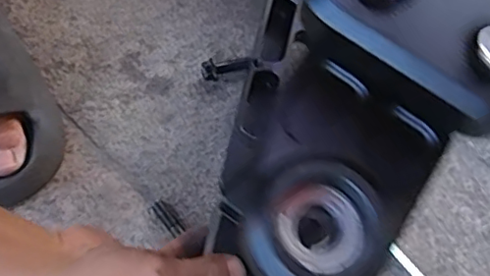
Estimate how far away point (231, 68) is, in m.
0.47
